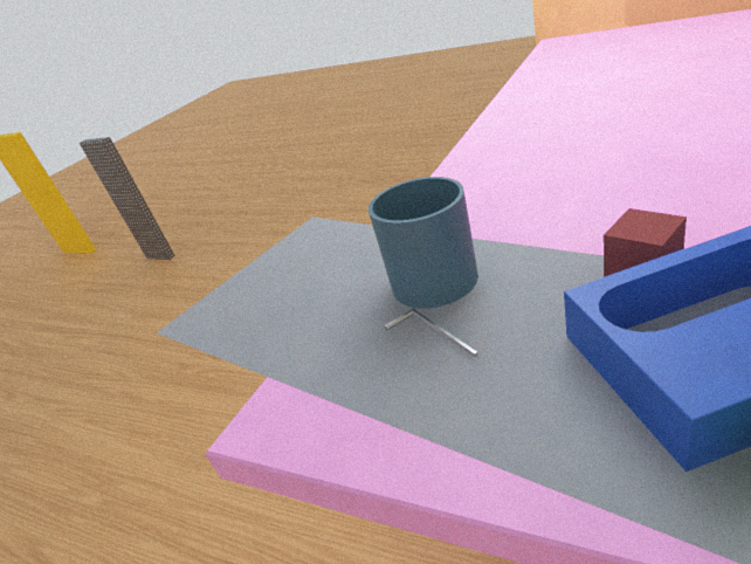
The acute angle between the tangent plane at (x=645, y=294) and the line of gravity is 0 deg.
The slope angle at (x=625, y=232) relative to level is 1 deg.
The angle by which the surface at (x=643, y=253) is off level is 90 deg.
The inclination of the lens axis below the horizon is 31 deg.
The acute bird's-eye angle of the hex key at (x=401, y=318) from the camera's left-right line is 58 deg.
